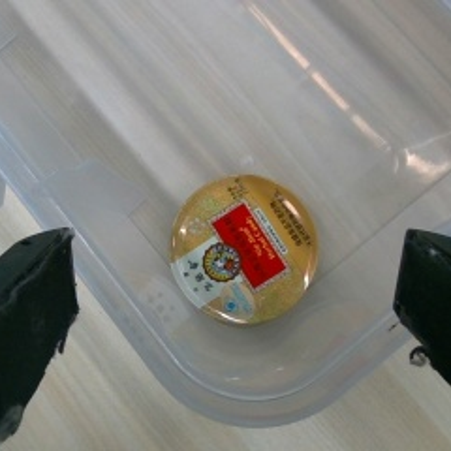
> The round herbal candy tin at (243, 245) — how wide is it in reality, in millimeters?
About 66 millimeters
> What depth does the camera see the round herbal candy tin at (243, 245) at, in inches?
About 7.3 inches
